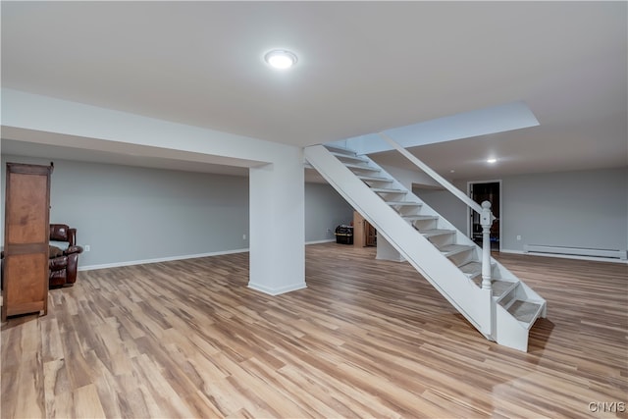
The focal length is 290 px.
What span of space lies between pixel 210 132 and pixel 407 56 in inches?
90.3

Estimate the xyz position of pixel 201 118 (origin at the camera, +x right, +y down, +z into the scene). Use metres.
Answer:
(-1.09, -0.89, 2.78)

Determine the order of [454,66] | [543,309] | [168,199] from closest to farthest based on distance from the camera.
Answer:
[454,66] < [543,309] < [168,199]

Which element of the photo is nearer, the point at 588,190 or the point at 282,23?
the point at 282,23

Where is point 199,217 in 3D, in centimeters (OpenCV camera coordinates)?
(-277, 19, 693)

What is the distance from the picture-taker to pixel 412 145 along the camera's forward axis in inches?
162

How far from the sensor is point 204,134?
3.14 m

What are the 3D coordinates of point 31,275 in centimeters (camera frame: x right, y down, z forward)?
(-307, 72, 312)

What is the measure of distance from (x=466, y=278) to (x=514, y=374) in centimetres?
90

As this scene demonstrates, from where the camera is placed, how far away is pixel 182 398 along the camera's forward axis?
1786 mm

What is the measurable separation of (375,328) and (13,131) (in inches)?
138

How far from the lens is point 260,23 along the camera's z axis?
4.41 ft

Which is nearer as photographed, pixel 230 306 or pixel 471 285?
pixel 471 285

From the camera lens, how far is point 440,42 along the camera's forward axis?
151cm

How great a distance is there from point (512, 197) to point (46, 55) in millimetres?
8958

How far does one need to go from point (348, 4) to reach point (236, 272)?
4837 mm

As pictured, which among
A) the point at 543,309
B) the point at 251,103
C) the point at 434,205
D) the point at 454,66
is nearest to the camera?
the point at 454,66

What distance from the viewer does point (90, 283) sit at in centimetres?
450

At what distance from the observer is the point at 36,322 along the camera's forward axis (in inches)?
116

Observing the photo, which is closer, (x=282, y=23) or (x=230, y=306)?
(x=282, y=23)

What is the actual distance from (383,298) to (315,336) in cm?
143

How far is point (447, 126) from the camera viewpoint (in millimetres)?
3723

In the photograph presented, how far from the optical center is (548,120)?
2.79 m
